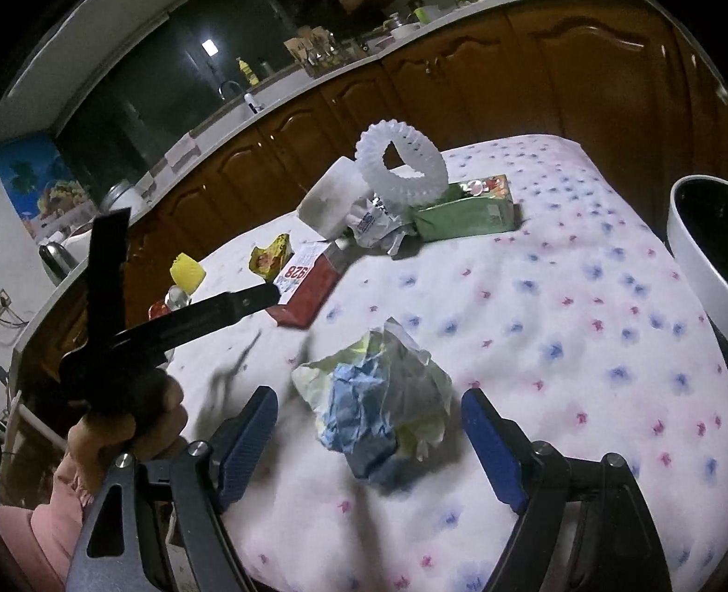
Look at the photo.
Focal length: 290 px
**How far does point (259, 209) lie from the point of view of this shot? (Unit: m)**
1.399

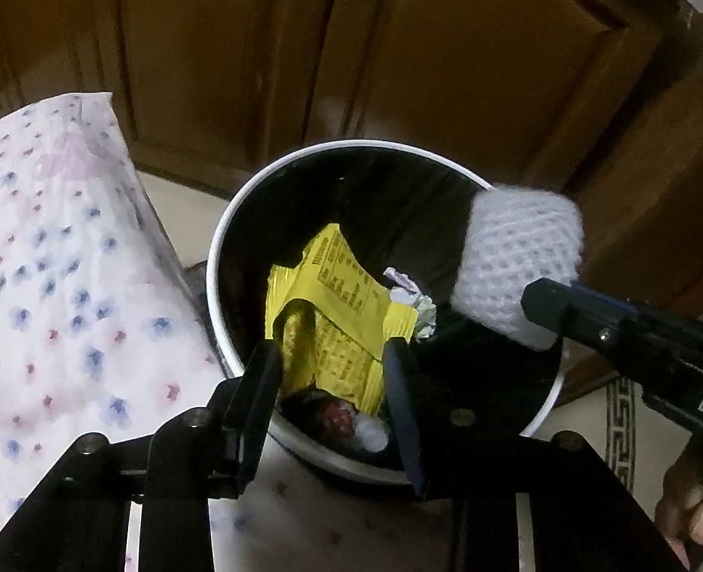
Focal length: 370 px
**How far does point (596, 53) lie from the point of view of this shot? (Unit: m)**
0.357

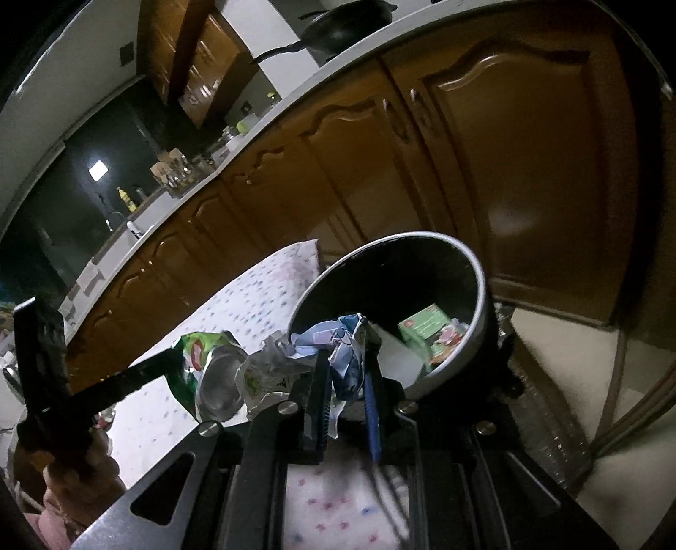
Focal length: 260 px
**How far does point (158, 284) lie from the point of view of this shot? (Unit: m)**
1.318

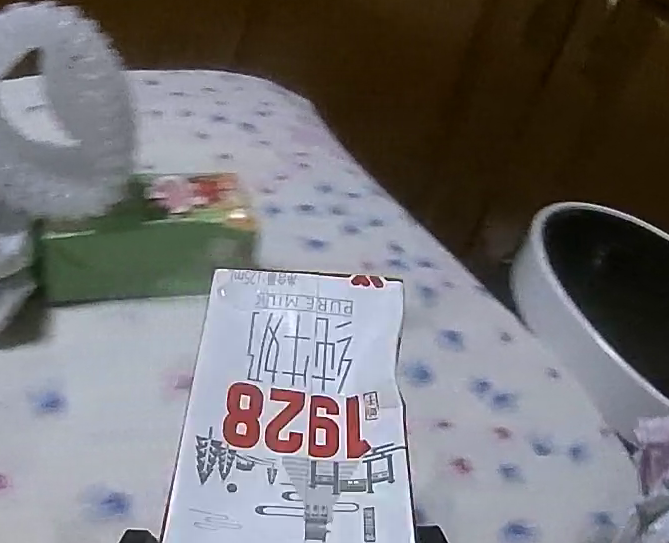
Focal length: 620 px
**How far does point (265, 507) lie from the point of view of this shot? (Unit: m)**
0.104

